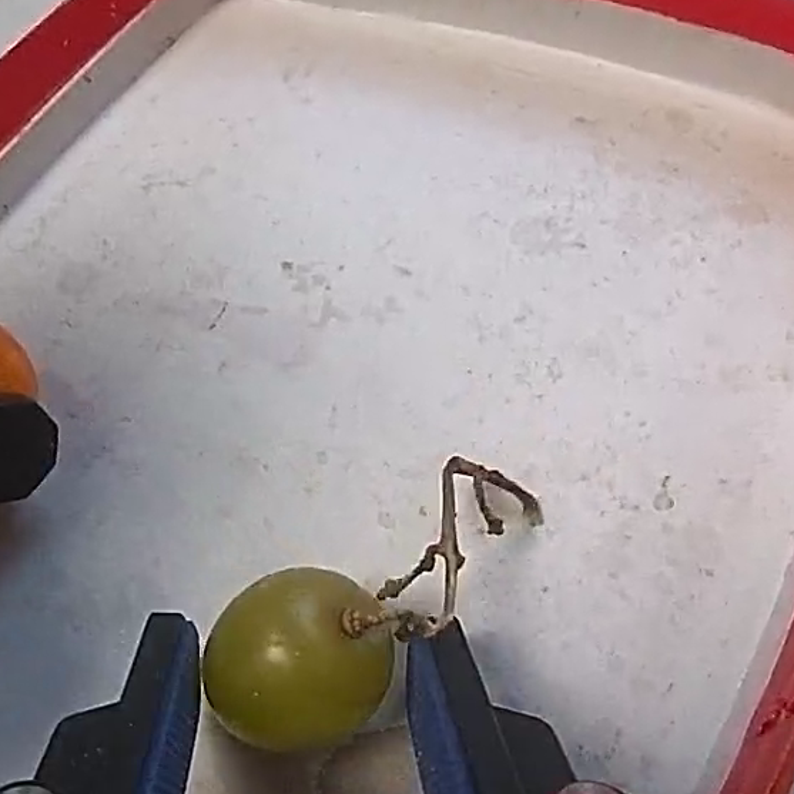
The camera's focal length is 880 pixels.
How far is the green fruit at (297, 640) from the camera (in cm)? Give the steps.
Real size ≈ 2.5 cm
Edge pixels: (297, 568), (297, 750)
Size in the image = 750 − 568 = 182 px
Distance = focal length × real size / size in the image = 880 × 2.5 / 182 = 12.1 cm
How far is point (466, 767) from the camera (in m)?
0.083
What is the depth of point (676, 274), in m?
0.155
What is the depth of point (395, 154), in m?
0.189
